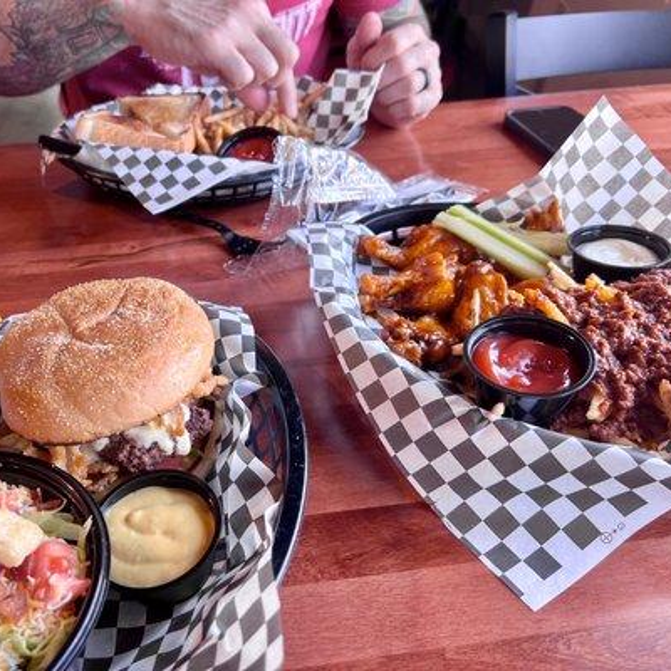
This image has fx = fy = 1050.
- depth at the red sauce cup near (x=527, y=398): 21.0 in.
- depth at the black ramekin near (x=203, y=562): 19.5 in.
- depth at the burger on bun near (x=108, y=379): 21.3 in.
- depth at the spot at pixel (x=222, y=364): 23.6 in.
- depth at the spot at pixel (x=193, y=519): 20.4 in.
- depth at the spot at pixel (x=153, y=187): 30.0 in.
